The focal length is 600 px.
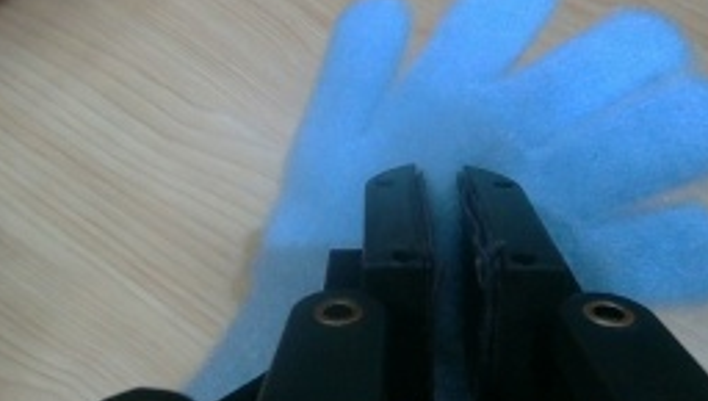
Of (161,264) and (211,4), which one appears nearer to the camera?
(161,264)

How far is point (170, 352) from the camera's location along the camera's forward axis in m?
0.215

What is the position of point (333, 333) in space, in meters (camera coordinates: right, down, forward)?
(-0.002, 0.015, 0.069)

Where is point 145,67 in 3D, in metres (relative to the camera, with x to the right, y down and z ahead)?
(-0.093, -0.060, 0.273)

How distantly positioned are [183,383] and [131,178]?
0.286ft

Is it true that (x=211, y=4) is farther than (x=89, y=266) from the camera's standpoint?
Yes

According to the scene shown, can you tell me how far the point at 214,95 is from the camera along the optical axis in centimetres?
26.4

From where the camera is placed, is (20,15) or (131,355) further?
(20,15)

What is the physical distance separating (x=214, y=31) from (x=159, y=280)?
0.120 meters

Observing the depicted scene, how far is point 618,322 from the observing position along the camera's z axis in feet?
0.231

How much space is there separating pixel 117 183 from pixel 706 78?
0.250 meters

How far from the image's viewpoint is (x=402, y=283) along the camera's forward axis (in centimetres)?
7.8

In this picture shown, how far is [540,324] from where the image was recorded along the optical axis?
3.03 inches

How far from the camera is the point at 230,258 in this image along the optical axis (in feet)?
0.753

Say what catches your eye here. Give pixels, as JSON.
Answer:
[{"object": "blue glove", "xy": [526, 123]}]

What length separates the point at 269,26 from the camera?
27.9 centimetres

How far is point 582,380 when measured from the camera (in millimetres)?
63

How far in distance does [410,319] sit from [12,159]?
235 millimetres
